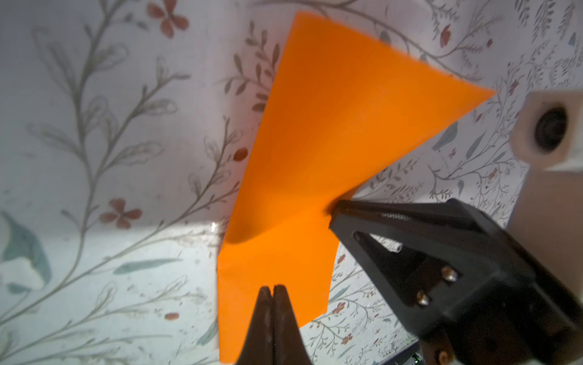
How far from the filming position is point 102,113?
2.89 inches

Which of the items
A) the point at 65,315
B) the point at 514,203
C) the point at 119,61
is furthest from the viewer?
the point at 514,203

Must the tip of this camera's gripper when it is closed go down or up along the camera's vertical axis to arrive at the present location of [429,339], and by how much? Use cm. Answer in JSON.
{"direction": "down", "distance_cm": 3.3}

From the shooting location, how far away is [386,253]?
143 millimetres

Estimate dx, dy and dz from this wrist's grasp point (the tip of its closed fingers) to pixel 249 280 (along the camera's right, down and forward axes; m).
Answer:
(-0.016, 0.011, 0.042)

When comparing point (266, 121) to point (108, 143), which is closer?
point (108, 143)

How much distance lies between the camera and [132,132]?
8.0 cm

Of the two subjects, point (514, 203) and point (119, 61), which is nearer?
point (119, 61)

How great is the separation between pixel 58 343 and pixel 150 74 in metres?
0.126

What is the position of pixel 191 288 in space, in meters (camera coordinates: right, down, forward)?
(-0.048, 0.059, 0.119)

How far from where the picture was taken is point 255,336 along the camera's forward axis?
6.5 cm

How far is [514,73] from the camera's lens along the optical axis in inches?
7.43

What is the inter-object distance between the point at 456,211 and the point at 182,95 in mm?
168

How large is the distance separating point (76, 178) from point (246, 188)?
68 millimetres

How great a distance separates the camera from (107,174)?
8.1 centimetres

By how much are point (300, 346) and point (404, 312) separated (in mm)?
97

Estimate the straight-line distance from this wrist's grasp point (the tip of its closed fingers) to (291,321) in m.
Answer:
0.025

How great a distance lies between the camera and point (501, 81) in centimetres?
18.5

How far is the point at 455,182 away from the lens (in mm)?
219

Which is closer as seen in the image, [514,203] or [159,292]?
[159,292]

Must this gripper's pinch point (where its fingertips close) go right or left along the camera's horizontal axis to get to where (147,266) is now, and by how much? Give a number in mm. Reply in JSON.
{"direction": "left", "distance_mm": 62}

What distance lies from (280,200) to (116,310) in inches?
3.90

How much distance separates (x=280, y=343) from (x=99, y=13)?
11.1 cm

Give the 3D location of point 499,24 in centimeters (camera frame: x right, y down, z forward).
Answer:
(16.9, -10.9, 15.3)

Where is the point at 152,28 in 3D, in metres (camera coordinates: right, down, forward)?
(-0.042, -0.050, 0.071)

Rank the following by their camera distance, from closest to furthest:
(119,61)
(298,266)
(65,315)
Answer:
(119,61) → (65,315) → (298,266)

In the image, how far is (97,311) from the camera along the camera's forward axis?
100mm
